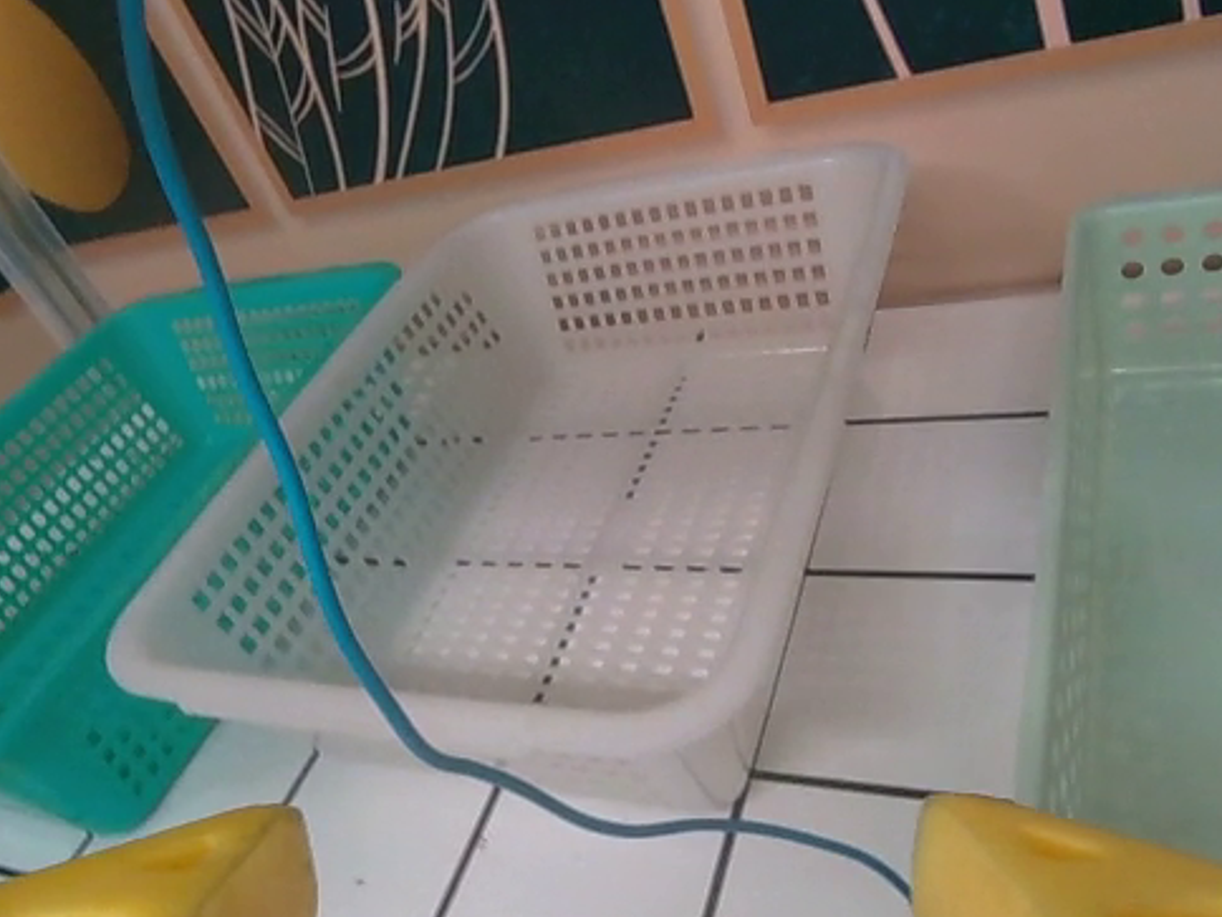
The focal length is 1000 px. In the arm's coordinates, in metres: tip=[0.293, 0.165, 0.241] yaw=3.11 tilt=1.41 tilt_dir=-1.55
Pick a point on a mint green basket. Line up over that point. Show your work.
Mint green basket: at (1210, 708)
Going straight down, the gripper lands: below the image
Offset right in the image ≈ 0.131 m
Offset up in the image ≈ 0.162 m
Image right, in the arm's axes = (cos(yaw), sin(yaw)) = (cos(3.11), sin(3.11)) = (-1.000, 0.032)
Image up, in the arm's axes = (-sin(yaw), cos(yaw)) = (-0.032, -1.000)
Move = offset right · image right + offset up · image up = 0.131 · (-1.000, 0.032) + 0.162 · (-0.032, -1.000) = (-0.136, -0.158) m
Goal = tip + move = (0.293, 0.165) + (-0.136, -0.158) = (0.157, 0.007) m
Length of the move = √((-0.136)² + (-0.158)²) = 0.208 m
Lined up before the move (within 0.02 m)? 0.208 ≥ 0.02, so no
